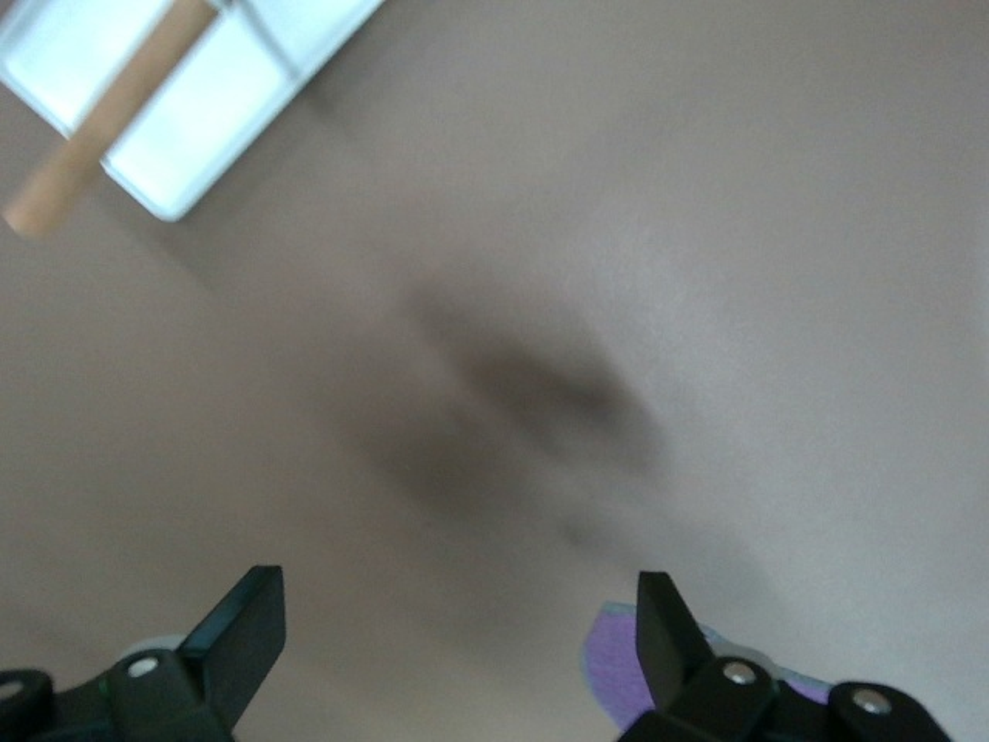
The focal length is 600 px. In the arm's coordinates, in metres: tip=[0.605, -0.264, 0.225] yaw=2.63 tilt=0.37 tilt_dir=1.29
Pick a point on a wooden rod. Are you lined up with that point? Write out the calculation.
Wooden rod: pixel (108, 125)
Spot straight below the gripper: (448, 318)
Gap right in the image ≈ -0.119 m
Gap up in the image ≈ 0.119 m
Image right, in the arm's axes = (cos(yaw), sin(yaw)) = (cos(2.63), sin(2.63)) = (-0.872, 0.490)
Image up, in the arm's axes = (-sin(yaw), cos(yaw)) = (-0.490, -0.872)
Move = gap right × image right + gap up × image up = -0.119 × (-0.872, 0.490) + 0.119 × (-0.490, -0.872) = (0.045, -0.162) m
New position = tip + move = (0.605, -0.264) + (0.045, -0.162) = (0.650, -0.426) m
Distance to move = √(0.045² + (-0.162)²) = 0.168 m
Lined up (within 0.02 m)? 0.168 ≥ 0.02, so no
